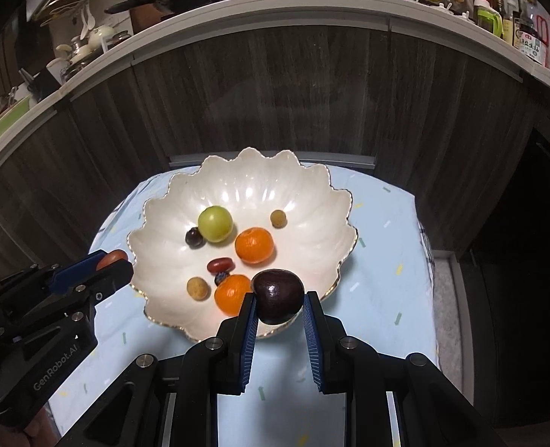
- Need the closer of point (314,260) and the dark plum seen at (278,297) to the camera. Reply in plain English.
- Comparing point (314,260) and the dark plum seen at (278,297), the smaller distance from the camera belongs to the dark plum seen at (278,297).
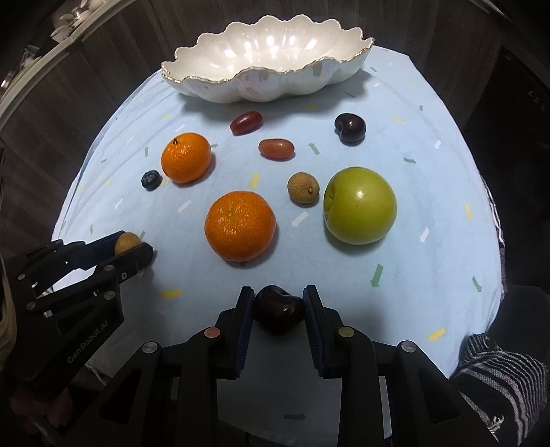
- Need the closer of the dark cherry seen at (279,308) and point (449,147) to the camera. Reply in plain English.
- Comparing the dark cherry seen at (279,308) and point (449,147), the smaller distance from the camera belongs to the dark cherry seen at (279,308).
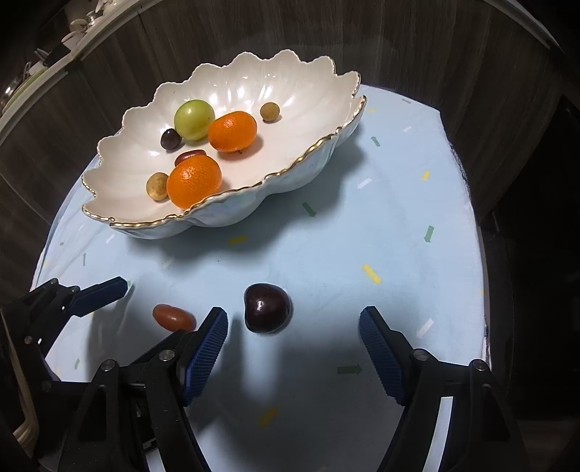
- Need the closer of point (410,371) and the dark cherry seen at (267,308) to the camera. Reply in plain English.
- Comparing point (410,371) and the dark cherry seen at (267,308), the smaller distance from the camera belongs to point (410,371).
